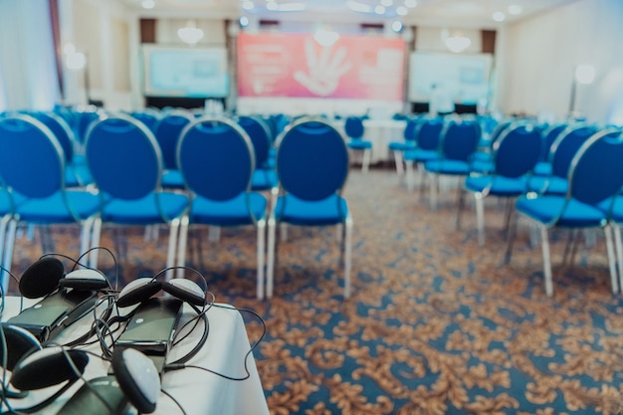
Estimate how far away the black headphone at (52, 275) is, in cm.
87.1
